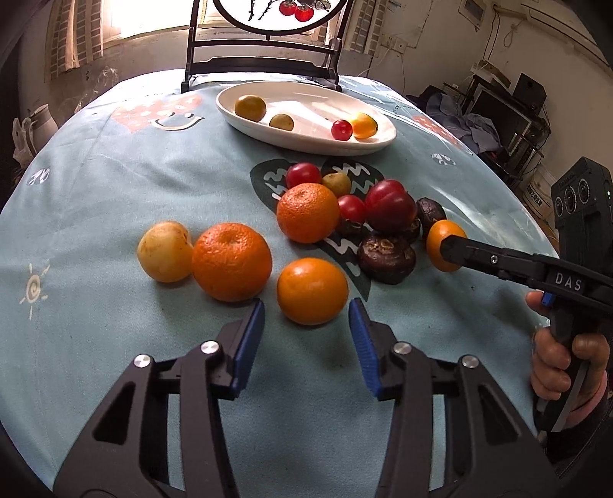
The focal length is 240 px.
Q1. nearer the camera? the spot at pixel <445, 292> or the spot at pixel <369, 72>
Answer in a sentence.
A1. Between the spot at pixel <445, 292> and the spot at pixel <369, 72>, the lens is nearest to the spot at pixel <445, 292>.

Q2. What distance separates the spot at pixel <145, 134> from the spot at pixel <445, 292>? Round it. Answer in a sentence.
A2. The distance of the spot at pixel <145, 134> from the spot at pixel <445, 292> is about 37 cm.

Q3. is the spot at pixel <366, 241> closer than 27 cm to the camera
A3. Yes.

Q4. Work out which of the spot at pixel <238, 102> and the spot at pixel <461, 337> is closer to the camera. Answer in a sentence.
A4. For the spot at pixel <238, 102> versus the spot at pixel <461, 337>, closer to the camera is the spot at pixel <461, 337>.

